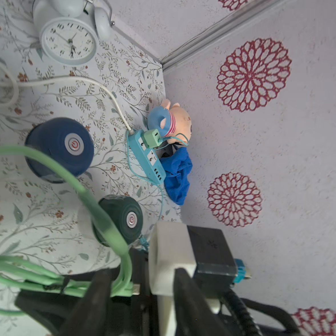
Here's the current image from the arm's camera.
> how far till the fingertips are even with the navy blue grinder at 59,148
About 17.1 centimetres along the axis.
> how much do we shift the wrist sideways to center the fingers on the navy blue grinder at 59,148
Around 11.2 centimetres to the left.
> Along the gripper's pointing direction, how far is the fingertip plane from the dark green grinder at 120,219?
Approximately 18.4 centimetres.
